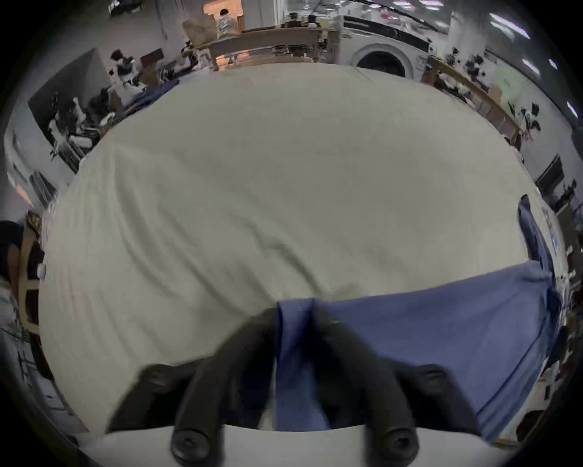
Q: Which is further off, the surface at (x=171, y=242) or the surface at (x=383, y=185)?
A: The surface at (x=383, y=185).
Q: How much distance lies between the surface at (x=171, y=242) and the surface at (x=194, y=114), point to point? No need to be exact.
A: 10 inches.
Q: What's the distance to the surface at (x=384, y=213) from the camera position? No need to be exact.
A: 5 inches.
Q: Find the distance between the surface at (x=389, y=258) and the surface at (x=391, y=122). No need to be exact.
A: 9 inches.
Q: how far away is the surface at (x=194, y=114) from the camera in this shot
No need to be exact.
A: 9 inches.
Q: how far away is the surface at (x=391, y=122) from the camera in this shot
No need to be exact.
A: 8 inches.
